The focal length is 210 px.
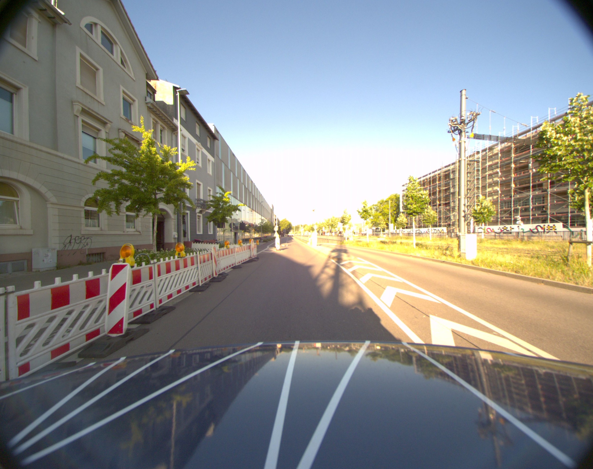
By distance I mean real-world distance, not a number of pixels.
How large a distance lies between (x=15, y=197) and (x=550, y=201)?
63.7 m

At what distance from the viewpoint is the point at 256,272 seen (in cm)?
952

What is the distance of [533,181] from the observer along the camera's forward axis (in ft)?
143

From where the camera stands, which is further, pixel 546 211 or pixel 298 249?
pixel 546 211

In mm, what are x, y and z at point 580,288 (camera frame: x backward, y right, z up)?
(-5273, 7157, -1299)

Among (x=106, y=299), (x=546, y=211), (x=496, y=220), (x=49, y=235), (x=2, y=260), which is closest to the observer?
(x=106, y=299)

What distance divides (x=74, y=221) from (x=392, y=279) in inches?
570

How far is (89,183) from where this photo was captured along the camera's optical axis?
10819 millimetres

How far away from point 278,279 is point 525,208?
186 feet

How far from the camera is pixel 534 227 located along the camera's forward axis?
1423 inches

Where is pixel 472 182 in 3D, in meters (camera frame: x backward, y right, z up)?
(-52.24, 43.79, 13.65)

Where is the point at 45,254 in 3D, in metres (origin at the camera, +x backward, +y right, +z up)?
(-8.62, -10.44, -0.75)

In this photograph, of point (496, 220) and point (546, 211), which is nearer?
point (546, 211)

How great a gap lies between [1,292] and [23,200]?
4217 mm

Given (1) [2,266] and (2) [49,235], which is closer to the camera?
(1) [2,266]

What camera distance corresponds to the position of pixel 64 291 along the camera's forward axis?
8.58ft

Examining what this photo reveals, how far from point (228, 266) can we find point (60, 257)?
24.8 feet

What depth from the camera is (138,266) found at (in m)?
9.01

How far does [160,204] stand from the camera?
10.0m

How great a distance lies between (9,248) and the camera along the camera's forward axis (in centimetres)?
781

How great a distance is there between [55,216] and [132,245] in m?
4.73

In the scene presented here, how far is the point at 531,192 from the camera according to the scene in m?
39.5

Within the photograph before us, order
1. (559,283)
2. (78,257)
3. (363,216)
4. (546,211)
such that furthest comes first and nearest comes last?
(546,211) > (363,216) > (78,257) > (559,283)
